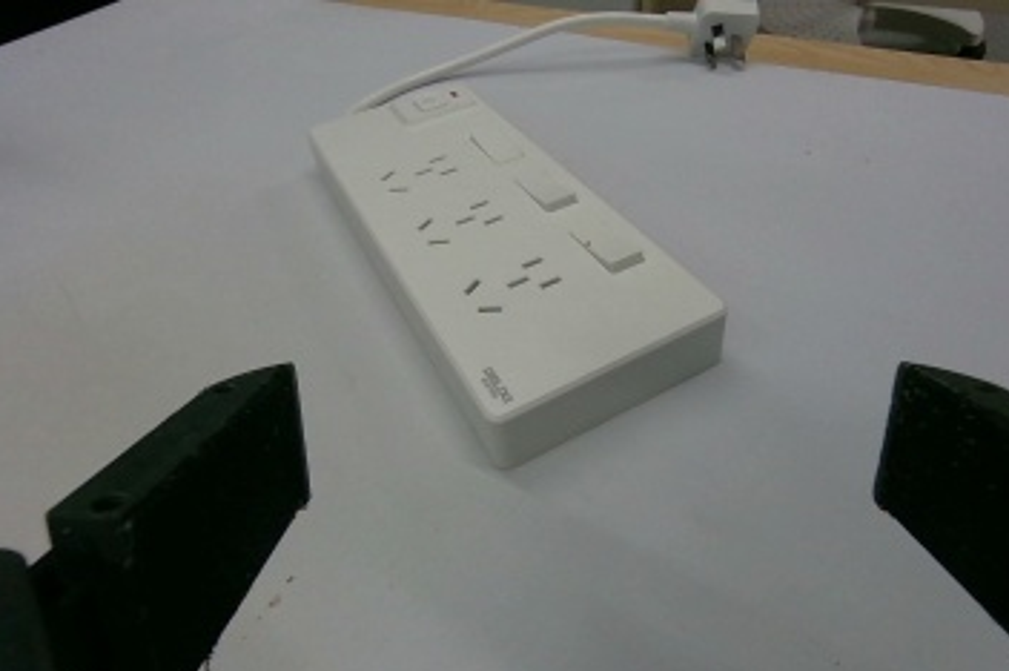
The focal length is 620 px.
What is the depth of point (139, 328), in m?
0.253
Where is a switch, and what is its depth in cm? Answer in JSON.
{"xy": [548, 193], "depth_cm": 24.6}
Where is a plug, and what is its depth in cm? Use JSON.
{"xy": [732, 35], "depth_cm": 36.6}
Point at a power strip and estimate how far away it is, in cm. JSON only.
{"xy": [566, 322], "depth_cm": 19.9}
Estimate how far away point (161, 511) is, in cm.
6.5
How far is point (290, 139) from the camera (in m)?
0.355
